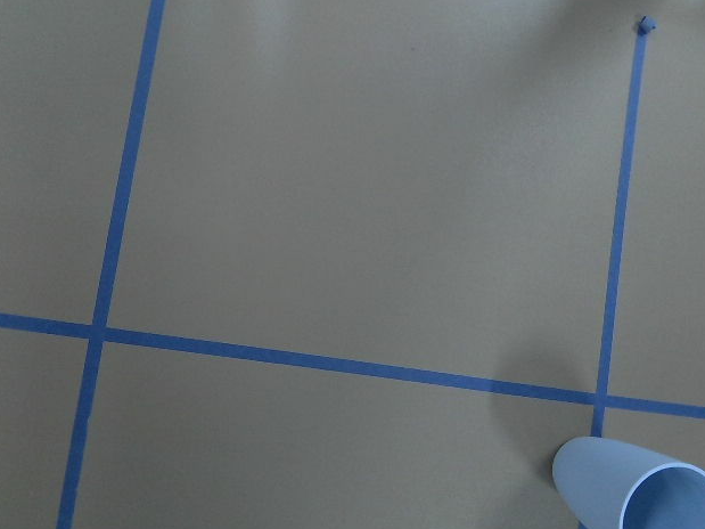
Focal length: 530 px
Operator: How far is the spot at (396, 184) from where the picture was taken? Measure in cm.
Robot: Looks like 42.1 cm.
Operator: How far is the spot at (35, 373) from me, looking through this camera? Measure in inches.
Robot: 14.8 in.
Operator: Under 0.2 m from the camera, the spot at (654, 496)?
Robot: No.
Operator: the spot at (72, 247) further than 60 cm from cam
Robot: No.
